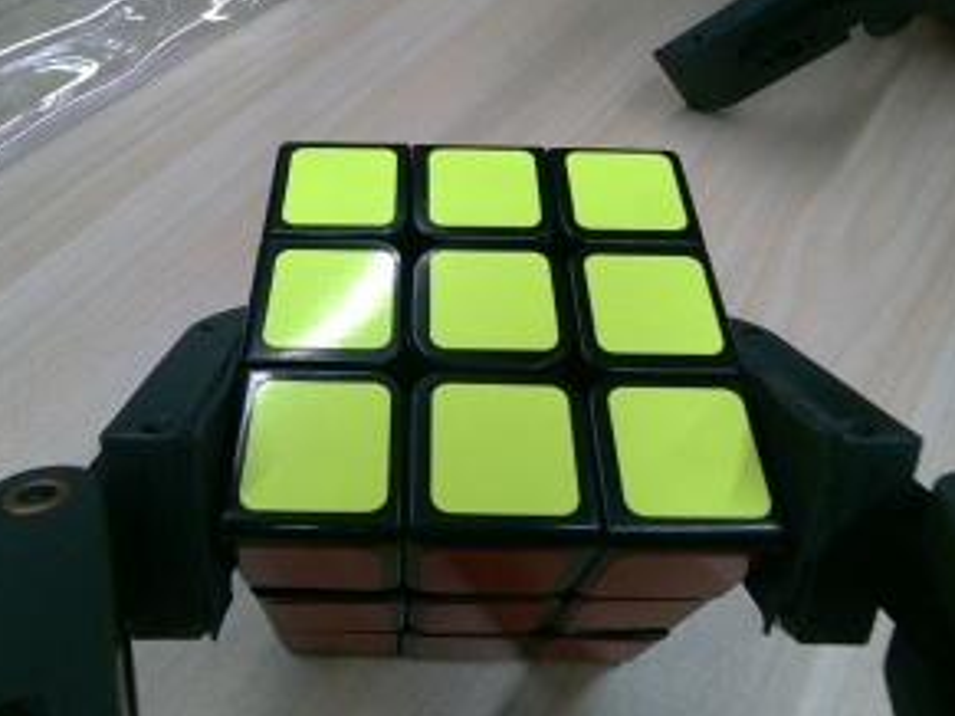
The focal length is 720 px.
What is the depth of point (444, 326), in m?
0.078
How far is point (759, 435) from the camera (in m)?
0.073
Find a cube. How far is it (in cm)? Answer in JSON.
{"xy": [500, 504], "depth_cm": 6.7}
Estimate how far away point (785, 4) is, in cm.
16.9
